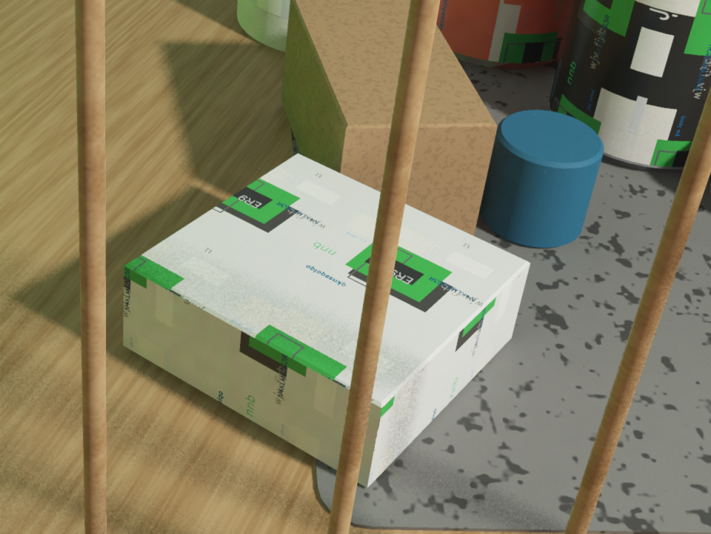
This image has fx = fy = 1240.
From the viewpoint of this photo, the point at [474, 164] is 402 mm away.
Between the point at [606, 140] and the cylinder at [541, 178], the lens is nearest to the cylinder at [541, 178].
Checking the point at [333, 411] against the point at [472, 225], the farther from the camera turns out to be the point at [472, 225].
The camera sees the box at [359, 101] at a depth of 396 mm.
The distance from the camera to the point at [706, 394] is 370 mm.
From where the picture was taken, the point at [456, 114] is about 396 mm away.
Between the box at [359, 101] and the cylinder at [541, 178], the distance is 64 mm.
